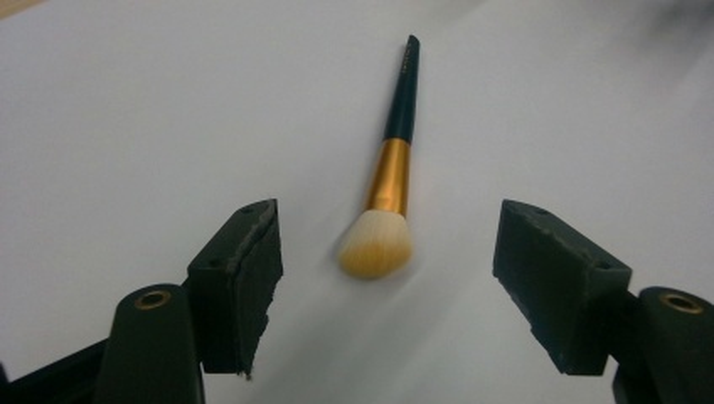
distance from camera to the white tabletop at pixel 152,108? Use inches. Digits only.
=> 9.1
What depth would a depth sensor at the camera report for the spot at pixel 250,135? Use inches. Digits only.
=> 8.8
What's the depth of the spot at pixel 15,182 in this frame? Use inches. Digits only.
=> 7.9
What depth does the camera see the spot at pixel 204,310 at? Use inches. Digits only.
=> 2.7
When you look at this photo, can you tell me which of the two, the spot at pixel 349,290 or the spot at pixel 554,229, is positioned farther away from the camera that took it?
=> spot at pixel 349,290
